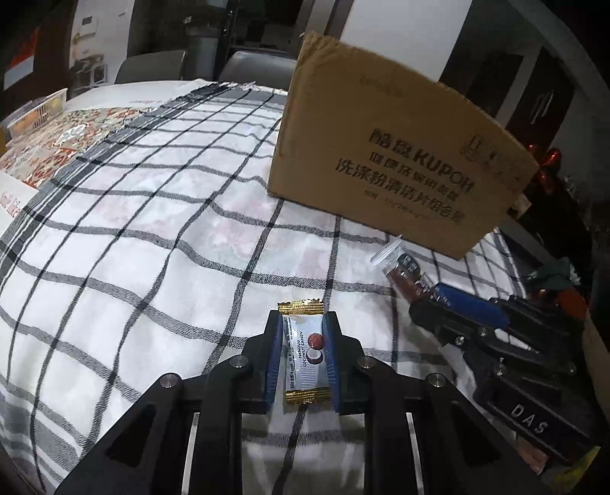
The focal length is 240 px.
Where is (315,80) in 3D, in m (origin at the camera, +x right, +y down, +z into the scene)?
(0.009, -0.121, 0.125)

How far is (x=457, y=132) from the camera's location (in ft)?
0.42

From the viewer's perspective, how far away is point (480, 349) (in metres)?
0.08

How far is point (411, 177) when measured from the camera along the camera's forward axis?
0.559ft

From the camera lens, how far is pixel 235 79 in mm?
540

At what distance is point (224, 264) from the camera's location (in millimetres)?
158

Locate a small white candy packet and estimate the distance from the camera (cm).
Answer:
(305,356), 11.4 cm

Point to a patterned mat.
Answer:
(57,141)

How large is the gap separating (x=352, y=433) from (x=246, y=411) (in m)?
0.08

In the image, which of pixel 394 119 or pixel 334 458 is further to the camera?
pixel 394 119

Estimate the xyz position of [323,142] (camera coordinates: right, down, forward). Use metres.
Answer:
(0.016, -0.089, 0.163)

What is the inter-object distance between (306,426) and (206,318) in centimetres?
8.6

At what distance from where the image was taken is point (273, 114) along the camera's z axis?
14.97 inches

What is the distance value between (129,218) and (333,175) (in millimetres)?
179

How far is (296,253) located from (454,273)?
178mm

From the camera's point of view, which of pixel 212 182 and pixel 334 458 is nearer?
pixel 334 458

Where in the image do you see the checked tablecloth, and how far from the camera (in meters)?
(153, 248), 0.150 meters

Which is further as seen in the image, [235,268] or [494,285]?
[494,285]

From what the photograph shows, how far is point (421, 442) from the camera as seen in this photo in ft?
0.17

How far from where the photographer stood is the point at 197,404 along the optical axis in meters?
0.06
